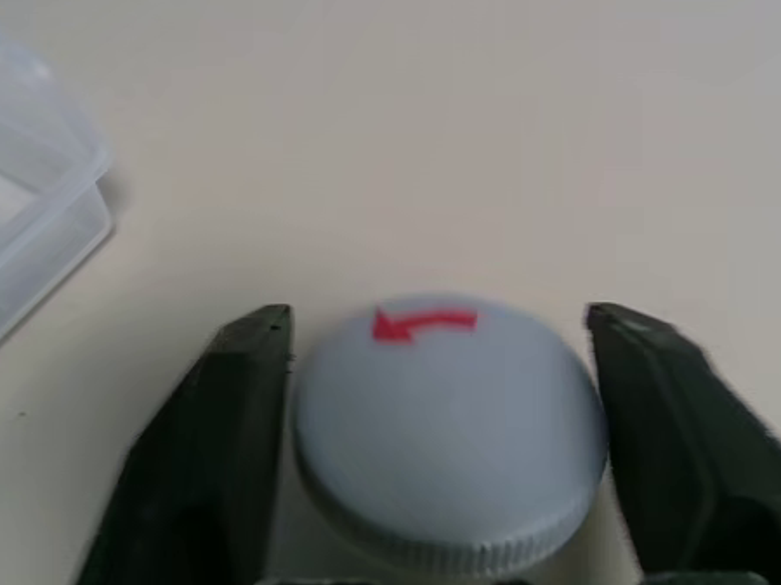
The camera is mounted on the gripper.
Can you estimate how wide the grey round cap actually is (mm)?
49 millimetres
